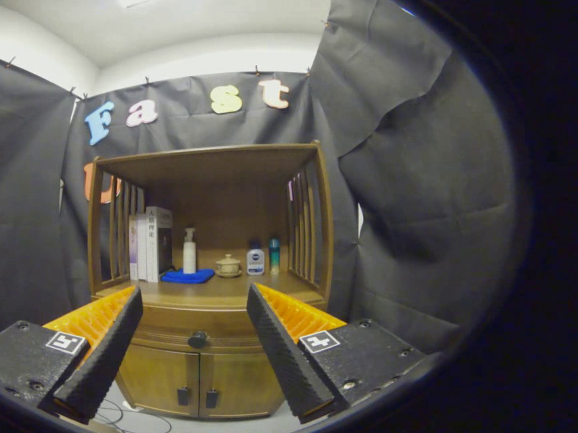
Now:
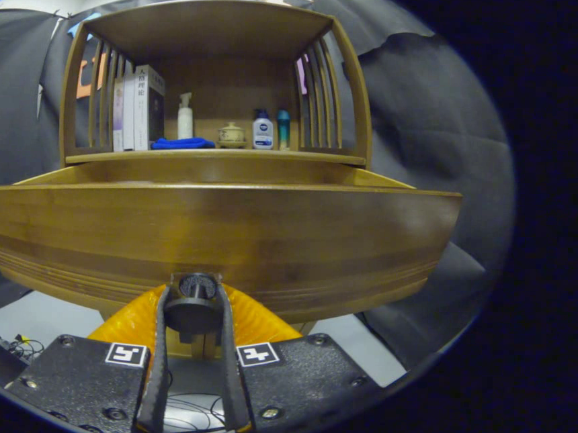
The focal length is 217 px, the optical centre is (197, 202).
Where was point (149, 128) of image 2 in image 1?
[159, 264]
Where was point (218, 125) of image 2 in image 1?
[217, 254]
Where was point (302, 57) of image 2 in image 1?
[291, 180]
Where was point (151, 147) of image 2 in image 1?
[161, 279]
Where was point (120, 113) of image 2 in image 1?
[135, 249]
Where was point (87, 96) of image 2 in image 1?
[105, 201]
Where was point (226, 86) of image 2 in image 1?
[225, 217]
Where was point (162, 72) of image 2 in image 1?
[169, 205]
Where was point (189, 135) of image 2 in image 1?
[192, 267]
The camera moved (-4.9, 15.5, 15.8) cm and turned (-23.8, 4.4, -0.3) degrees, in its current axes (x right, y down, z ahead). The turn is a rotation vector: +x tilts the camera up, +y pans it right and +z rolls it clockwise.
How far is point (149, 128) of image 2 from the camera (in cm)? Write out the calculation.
In image 1: (159, 264)
Lens distortion: too large to triangulate
Depth by eye ≈ 50.1 cm
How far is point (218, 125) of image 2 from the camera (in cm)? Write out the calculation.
In image 1: (217, 254)
Lens distortion: too large to triangulate
Depth by eye ≈ 61.0 cm
